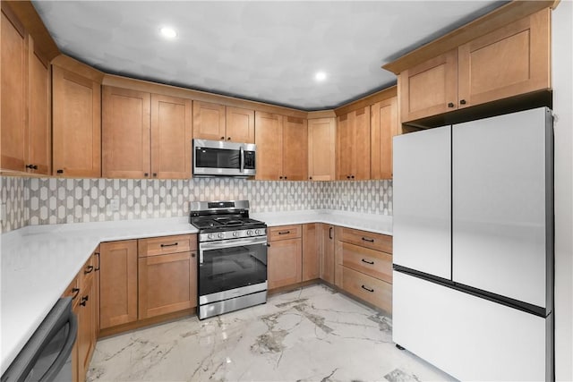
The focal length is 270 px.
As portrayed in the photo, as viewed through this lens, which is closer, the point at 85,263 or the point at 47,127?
the point at 85,263

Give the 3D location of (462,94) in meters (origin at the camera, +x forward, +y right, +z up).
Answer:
(1.93, 1.23, 0.68)

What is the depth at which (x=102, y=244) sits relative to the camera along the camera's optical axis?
94.2 inches

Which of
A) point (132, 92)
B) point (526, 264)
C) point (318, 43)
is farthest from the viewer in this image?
point (132, 92)

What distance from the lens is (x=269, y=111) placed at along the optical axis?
3613mm

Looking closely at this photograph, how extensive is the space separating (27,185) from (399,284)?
11.2 ft

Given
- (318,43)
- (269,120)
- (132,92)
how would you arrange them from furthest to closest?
(269,120), (132,92), (318,43)

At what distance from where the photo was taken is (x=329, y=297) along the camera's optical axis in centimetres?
339

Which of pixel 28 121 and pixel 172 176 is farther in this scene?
pixel 172 176

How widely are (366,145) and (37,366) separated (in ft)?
10.4

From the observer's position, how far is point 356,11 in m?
1.74

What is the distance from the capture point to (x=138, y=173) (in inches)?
110

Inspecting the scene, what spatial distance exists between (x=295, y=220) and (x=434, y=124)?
198 centimetres

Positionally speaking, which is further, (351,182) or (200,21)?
(351,182)

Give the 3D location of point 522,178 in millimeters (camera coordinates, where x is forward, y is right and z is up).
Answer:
(1587, 1363, 72)

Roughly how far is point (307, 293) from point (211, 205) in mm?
1653

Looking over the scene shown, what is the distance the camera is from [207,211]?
3395 millimetres

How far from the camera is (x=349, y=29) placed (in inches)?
76.2

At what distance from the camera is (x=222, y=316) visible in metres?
2.90

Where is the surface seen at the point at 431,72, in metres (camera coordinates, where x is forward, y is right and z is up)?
(2.12, 1.12, 0.92)

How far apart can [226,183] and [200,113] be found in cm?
94

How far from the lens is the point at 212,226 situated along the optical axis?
2.93 meters

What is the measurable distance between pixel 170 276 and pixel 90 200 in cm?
115
